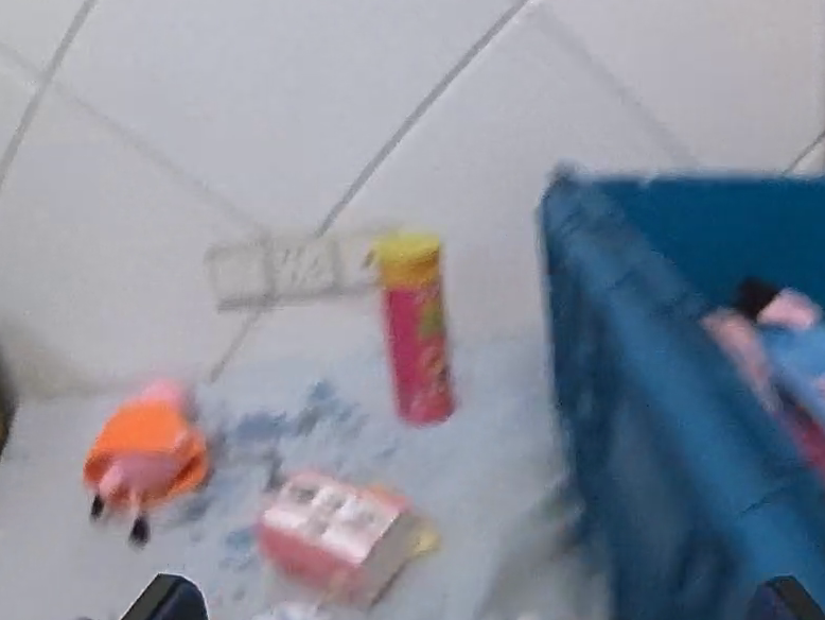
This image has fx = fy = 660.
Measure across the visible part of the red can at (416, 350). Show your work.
Physical span ≈ 20.8 cm
Edges: (407, 233), (422, 423)
Apparent span = sqrt((422 - 407)^2 + (423 - 233)^2) = 191 px
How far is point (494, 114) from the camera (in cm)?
72.5
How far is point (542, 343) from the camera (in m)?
0.860
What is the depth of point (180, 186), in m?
0.720
